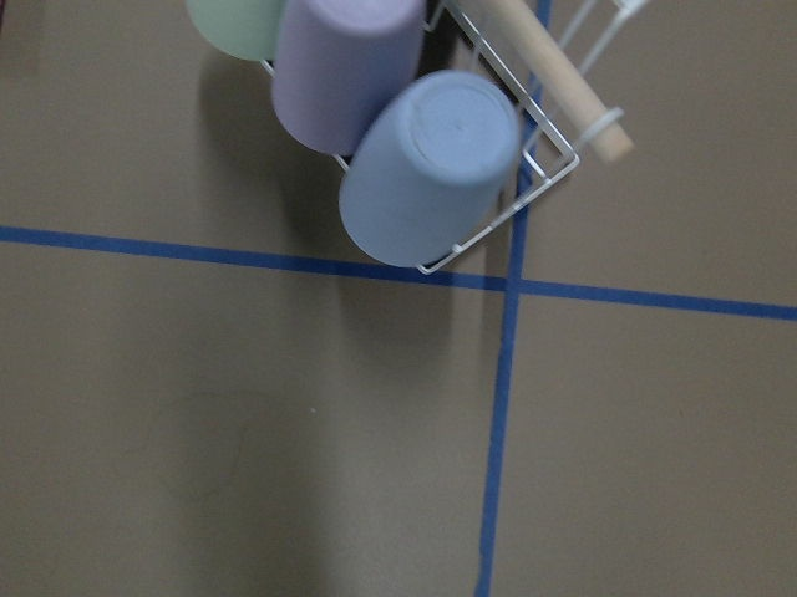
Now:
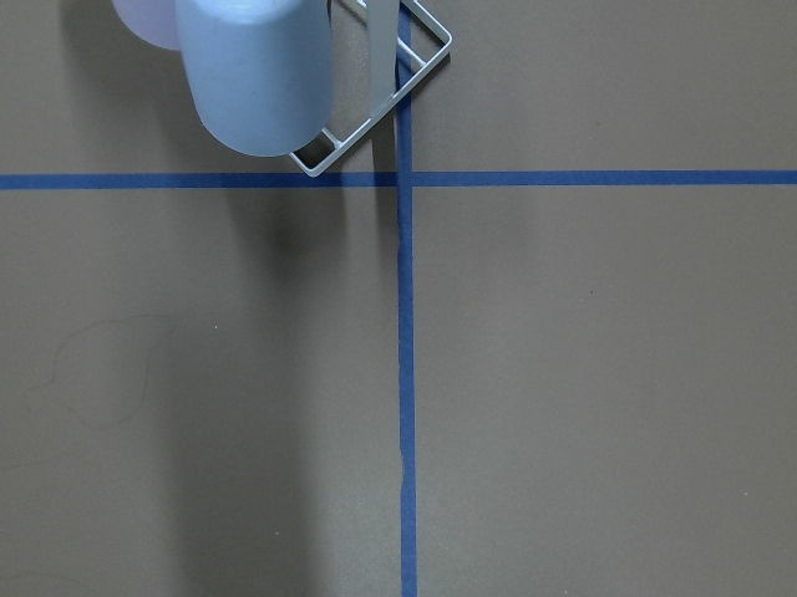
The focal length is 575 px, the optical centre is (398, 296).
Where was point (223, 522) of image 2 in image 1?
[251, 552]
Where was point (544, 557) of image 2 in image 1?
out of view
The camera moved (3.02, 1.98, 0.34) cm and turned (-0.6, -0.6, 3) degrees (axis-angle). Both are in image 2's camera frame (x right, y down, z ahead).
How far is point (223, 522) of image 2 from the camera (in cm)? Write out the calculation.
In image 1: (251, 552)
Lens distortion: small
Corrected for the turn = (251, 552) rotated by (0.6, 0.6, -3) degrees = (271, 551)
Parallax in x = 271 - 223 = 48 px
Pixels from centre = 271 - 398 = -127 px
Depth = (focal length * move right - pixels from centre * move ahead) / parallax = (575 * 3.02 - (-127) * 0.34) / 48 = (1736.5 - (-43.18)) / 48 = 1779.68 / 48 = 37.1 cm
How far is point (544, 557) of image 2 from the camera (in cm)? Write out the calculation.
In image 1: out of view, so can't triangulate
Estimated depth: about 37.8 cm
